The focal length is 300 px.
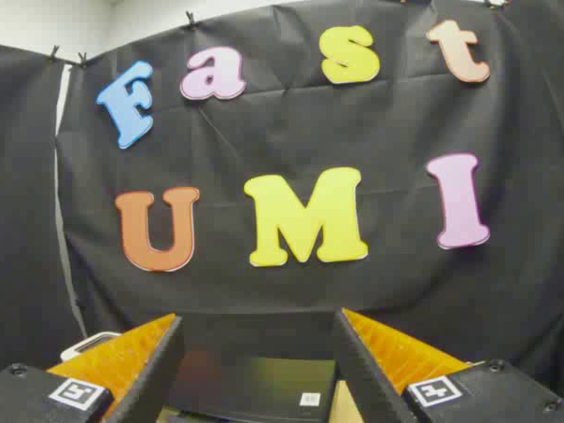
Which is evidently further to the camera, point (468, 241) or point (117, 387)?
point (468, 241)

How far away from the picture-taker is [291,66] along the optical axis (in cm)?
86.1

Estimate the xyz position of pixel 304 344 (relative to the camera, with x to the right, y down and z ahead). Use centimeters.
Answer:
(7.3, 44.4, 79.7)

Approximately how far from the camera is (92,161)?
3.099 feet

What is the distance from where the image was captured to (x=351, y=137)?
0.847 m

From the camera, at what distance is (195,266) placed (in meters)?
0.868

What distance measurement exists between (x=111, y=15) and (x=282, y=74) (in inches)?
54.94

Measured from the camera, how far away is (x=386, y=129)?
82.5 cm

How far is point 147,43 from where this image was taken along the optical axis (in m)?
0.952

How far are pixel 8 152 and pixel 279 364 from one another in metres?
1.140

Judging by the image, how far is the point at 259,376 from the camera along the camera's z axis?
1.569 ft

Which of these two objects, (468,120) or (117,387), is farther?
(468,120)

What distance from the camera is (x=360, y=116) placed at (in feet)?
2.757

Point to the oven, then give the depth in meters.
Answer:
(252, 410), 0.365 meters

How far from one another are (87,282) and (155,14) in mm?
1527

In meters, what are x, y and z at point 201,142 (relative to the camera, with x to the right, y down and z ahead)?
(-0.254, -0.251, 0.906)

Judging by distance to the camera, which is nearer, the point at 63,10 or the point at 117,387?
the point at 117,387

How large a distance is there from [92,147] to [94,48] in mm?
813
